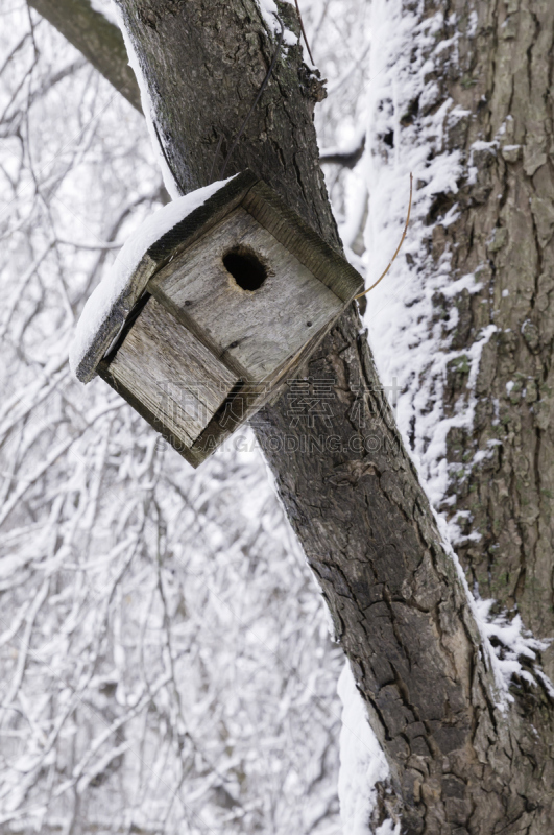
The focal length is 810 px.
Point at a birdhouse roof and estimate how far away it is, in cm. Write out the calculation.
Location: (178, 238)
Endpoints: (82, 311), (299, 217)
Apparent size = √((299 − 82)² + (311 − 217)²) = 236 px
True size ≈ 23.1 cm
Distance from the camera = focal length × true size / apparent size = 810 × 23.1 / 236 = 79.3 cm
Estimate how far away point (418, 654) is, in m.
0.926
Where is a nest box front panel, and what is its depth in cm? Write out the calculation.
Location: (246, 295)
Endpoints: (177, 256), (311, 337)
Apparent size = √((311 − 177)² + (337 − 256)²) = 157 px
True size ≈ 15.7 cm
Distance from the camera = focal length × true size / apparent size = 810 × 15.7 / 157 = 81.0 cm
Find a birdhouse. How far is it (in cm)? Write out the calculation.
Location: (212, 311)
Endpoints: (126, 399), (302, 221)
Apparent size = √((302 − 126)² + (399 − 221)²) = 250 px
True size ≈ 25.1 cm
Distance from the camera = focal length × true size / apparent size = 810 × 25.1 / 250 = 81.3 cm
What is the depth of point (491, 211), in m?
1.217
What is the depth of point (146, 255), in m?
0.765
